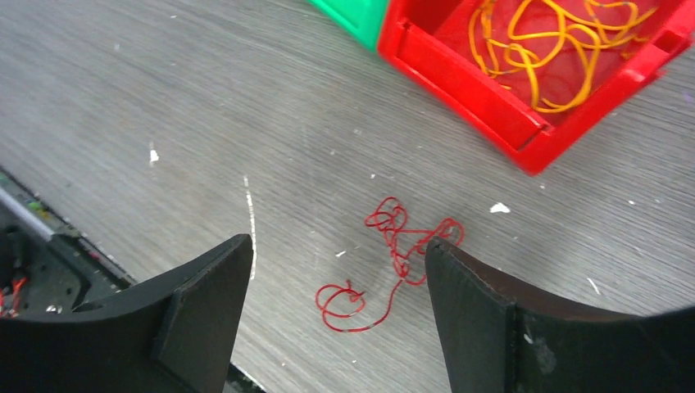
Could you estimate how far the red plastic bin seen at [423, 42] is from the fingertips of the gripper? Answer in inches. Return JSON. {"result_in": 4.8}
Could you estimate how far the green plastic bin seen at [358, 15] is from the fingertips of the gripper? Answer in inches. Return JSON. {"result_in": 5.8}
